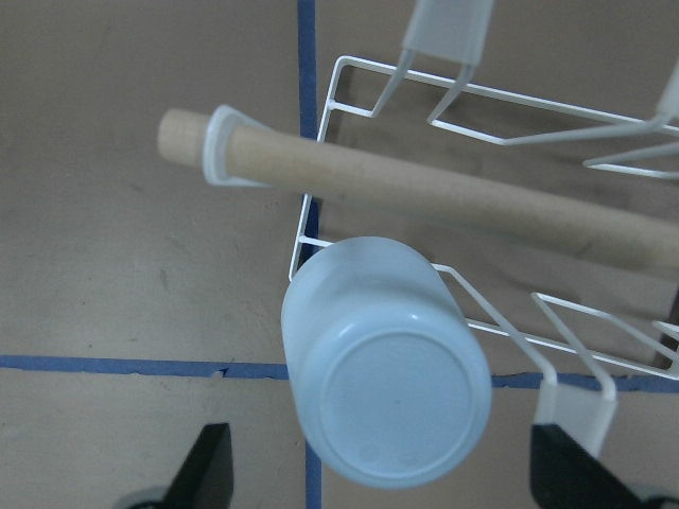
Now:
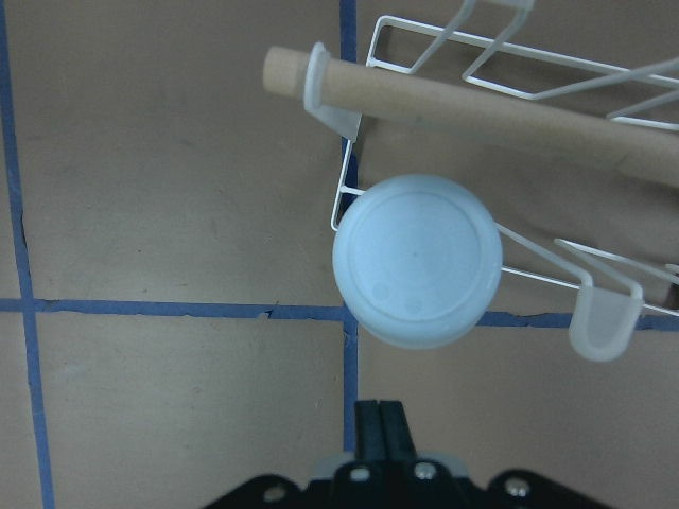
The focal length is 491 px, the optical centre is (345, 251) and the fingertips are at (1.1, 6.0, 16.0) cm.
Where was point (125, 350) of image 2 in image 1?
[68, 411]
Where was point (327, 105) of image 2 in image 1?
[237, 177]
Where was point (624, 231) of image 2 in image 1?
[606, 284]
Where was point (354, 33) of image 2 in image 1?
[314, 73]
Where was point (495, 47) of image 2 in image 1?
[459, 89]
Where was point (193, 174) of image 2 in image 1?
[142, 221]
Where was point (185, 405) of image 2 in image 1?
[133, 472]
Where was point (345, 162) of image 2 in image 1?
[303, 212]
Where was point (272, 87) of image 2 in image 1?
[169, 156]
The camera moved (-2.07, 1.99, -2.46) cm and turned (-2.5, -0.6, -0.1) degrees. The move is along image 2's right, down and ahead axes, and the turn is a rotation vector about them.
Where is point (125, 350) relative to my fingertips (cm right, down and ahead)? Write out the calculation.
Match in image 1: (68, 411)
Lens distortion: small
With the camera's turn undone = (68, 411) rotated by (2.5, 0.6, 0.1) degrees = (78, 386)
Disparity in x = 78 − 125 = -47 px
Pixels from centre = 78 − 345 = -267 px
Depth = (focal length × move right − pixels from centre × move ahead) ÷ disparity = (491 × (-2.07) − (-267) × (-2.46)) ÷ (-47) = (-1016.37 − 656.82) ÷ (-47) = -1673.19 ÷ (-47) = 35.6 cm
Right of the camera = (x − centre x) × depth ÷ focal length = (125 − 345) × 35.6 ÷ 491 = -16.0 cm
Down from the camera = (y − centre y) × depth ÷ focal length = (350 − 251) × 35.6 ÷ 491 = 7.2 cm
From the fingertips = (right, down, depth) − fingertips = (-16.0, 7.2, 35.6) − (1.1, 6.0, 16.0) = (-17.1, 1.2, 19.6) cm
Would closing now pinch that exact spot? no
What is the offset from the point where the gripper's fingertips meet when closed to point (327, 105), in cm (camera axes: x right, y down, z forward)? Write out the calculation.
Match in image 1: (237, 177)
Lens distortion: small
With the camera's turn undone = (237, 177) rotated by (2.5, 0.6, 0.1) degrees = (242, 155)
Disparity in x = 242 − 327 = -85 px
Pixels from centre = 242 − 345 = -103 px
Depth = (focal length × move right − pixels from centre × move ahead) ÷ disparity = (491 × (-2.07) − (-103) × (-2.46)) ÷ (-85) = (-1016.37 − 253.38) ÷ (-85) = -1269.75 ÷ (-85) = 14.9 cm
Right of the camera = (x − centre x) × depth ÷ focal length = (327 − 345) × 14.9 ÷ 491 = -0.5 cm
Down from the camera = (y − centre y) × depth ÷ focal length = (105 − 251) × 14.9 ÷ 491 = -4.4 cm
From the fingertips = (right, down, depth) − fingertips = (-0.5, -4.4, 14.9) − (1.1, 6.0, 16.0) = (-1.6, -10.4, -1.1) cm
Would closing now pinch that exact spot? no
